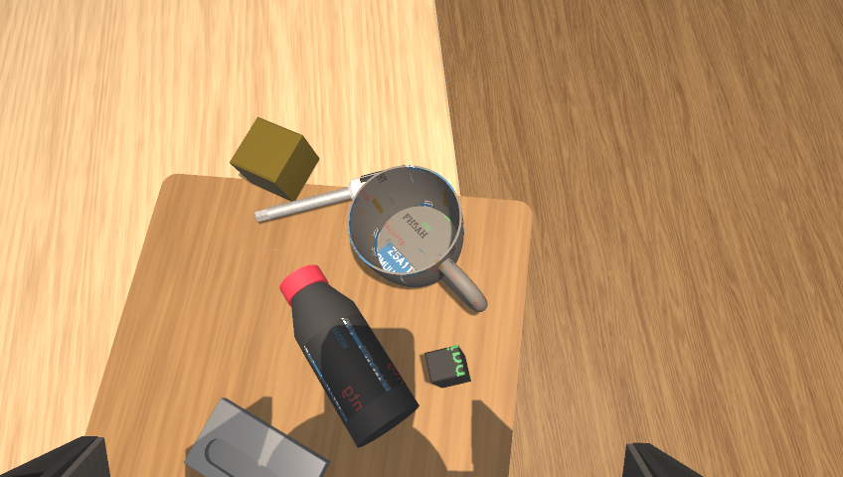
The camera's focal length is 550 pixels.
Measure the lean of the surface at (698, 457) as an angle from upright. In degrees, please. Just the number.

90

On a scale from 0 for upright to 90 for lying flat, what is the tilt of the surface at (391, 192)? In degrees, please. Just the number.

5

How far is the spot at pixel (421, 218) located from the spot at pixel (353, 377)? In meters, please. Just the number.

0.12

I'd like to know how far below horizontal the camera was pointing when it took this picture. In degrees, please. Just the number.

70

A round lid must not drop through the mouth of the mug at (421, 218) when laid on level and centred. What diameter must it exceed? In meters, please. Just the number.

0.07

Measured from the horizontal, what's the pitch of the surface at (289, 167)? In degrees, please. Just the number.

89

